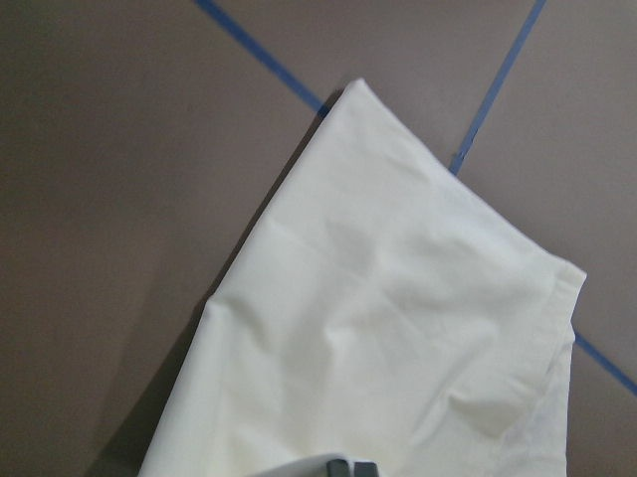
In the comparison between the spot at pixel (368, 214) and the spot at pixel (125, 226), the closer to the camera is the spot at pixel (125, 226).
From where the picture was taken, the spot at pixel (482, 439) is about 379 millimetres away.
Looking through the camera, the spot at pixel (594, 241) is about 475 millimetres away.
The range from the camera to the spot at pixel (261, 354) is 309 millimetres.
